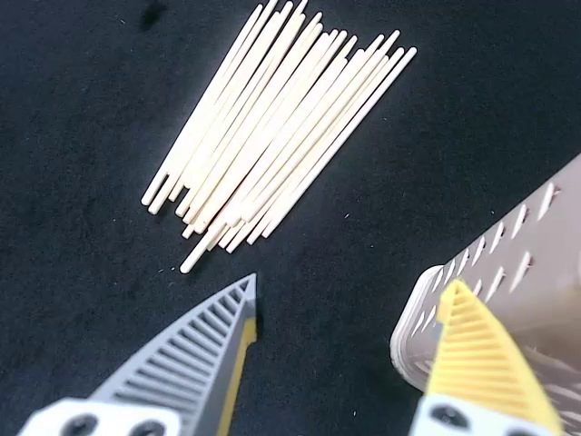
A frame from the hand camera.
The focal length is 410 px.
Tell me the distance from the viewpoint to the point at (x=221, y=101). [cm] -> 29.2 centimetres
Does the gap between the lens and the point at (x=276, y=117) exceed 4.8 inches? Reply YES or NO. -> YES
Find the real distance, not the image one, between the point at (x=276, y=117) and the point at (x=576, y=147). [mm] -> 209 millimetres
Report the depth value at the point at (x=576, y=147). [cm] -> 28.6 centimetres
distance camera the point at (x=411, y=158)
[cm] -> 28.0 centimetres
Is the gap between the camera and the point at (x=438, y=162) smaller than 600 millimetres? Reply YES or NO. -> YES
